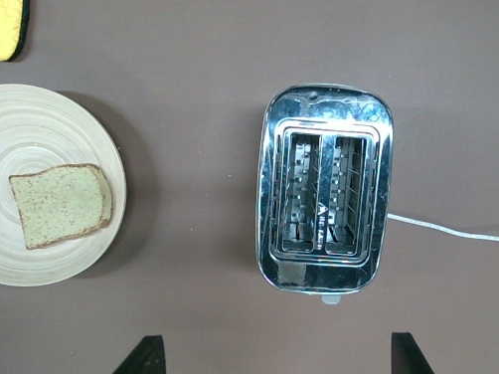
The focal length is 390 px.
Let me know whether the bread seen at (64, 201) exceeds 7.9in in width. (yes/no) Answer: No
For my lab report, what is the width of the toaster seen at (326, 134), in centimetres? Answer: 15.2cm
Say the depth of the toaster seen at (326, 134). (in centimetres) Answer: 43.7cm
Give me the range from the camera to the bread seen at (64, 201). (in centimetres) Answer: 58.6cm
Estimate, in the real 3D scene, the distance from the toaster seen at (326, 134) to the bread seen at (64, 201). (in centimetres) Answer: 42.8cm
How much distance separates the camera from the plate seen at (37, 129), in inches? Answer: 23.4in
